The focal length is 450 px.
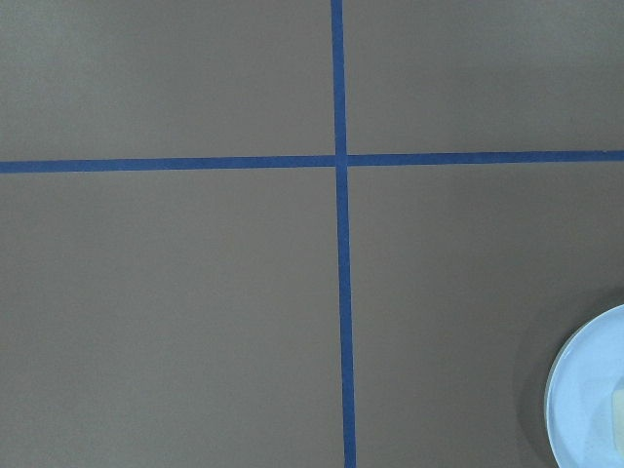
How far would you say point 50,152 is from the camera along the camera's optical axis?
38.7cm

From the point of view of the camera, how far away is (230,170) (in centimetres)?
39.0

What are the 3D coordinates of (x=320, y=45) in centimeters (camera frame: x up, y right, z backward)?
(16.7, 0.7, -39.6)

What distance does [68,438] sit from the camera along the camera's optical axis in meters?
0.379

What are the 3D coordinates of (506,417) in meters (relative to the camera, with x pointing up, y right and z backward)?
(-0.156, 0.167, -0.388)

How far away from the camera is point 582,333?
378 mm

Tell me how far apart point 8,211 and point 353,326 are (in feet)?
1.019

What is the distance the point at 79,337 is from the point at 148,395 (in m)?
0.076

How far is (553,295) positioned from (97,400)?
0.401 m

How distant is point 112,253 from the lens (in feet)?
1.264

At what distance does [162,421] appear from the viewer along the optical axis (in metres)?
0.382

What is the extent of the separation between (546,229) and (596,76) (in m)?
0.145

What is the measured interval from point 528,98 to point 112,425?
45.6 centimetres

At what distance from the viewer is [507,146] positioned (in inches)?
15.63

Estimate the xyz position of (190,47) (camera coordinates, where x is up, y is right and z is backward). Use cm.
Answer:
(16.4, -10.5, -39.3)

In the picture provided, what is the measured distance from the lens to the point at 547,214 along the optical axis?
0.396 m

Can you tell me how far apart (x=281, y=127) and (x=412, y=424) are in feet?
0.917

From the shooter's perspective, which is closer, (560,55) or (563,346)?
(563,346)

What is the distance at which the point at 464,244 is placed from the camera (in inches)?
15.47
